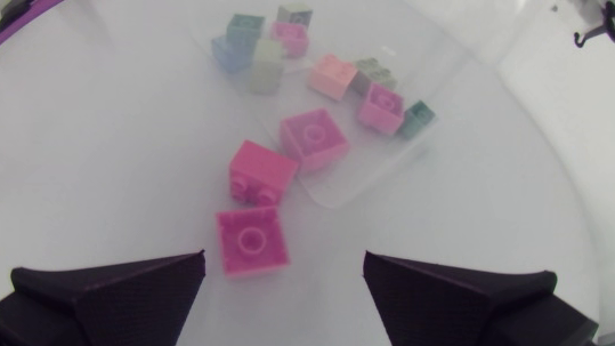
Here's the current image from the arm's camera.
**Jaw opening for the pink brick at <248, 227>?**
About 1.2 inches across.

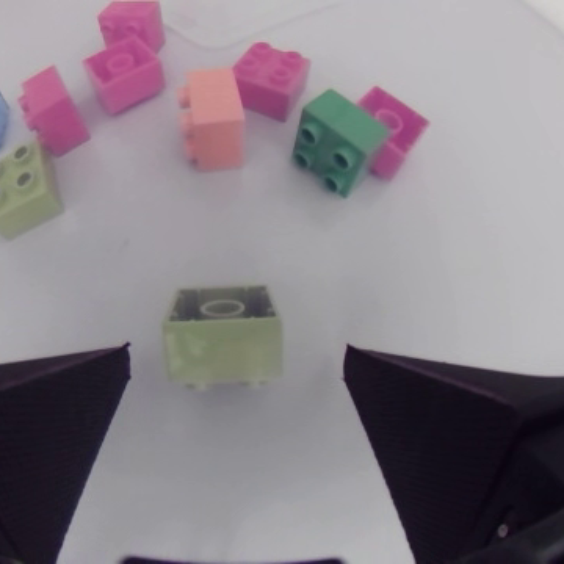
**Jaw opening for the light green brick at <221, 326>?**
About 1.2 inches across.

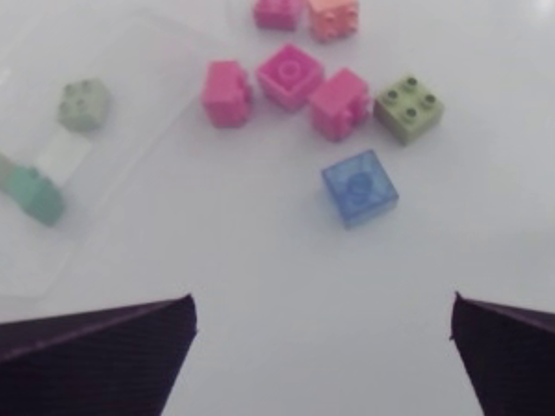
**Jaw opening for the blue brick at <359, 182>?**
About 1.3 inches across.

